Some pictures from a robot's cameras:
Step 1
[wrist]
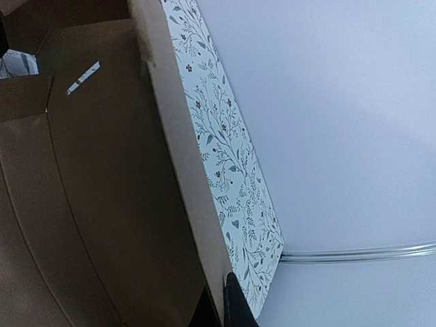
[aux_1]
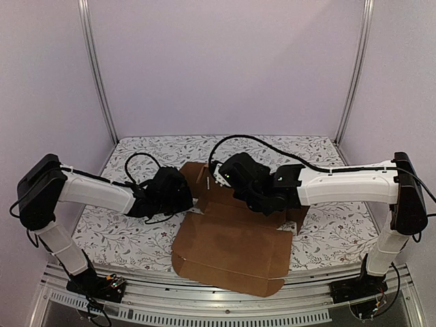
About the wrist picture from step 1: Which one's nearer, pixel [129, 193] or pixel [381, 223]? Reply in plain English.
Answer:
Closer: pixel [129, 193]
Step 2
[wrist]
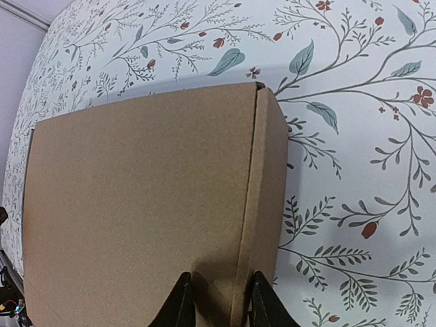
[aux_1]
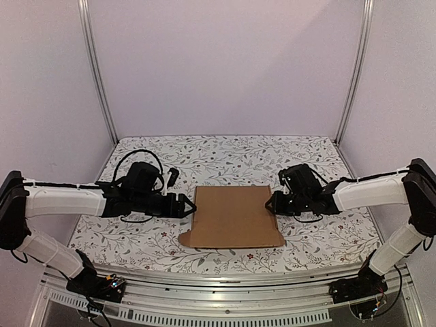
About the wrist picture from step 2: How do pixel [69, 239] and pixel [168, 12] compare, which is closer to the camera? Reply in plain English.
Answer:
It's pixel [69, 239].
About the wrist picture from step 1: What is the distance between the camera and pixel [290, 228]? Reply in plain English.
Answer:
Maybe 68.9 centimetres.
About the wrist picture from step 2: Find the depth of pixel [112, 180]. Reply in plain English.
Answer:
12.5 centimetres from the camera.
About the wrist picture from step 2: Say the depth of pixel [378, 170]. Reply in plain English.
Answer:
It's about 11.7 centimetres away.
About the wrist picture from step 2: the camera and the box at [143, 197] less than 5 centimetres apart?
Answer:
No
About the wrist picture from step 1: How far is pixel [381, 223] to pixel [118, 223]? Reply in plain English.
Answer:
That's roughly 67.1 centimetres.
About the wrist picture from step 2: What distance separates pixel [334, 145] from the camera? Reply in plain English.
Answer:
Pixel [334, 145] sits about 13.2 centimetres away.
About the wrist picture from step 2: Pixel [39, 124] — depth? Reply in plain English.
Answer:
Approximately 19.5 centimetres.
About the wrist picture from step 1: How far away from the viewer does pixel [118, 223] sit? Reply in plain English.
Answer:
17.5 centimetres, roughly.
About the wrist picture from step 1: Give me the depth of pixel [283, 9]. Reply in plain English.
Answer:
Its depth is about 41.0 centimetres.
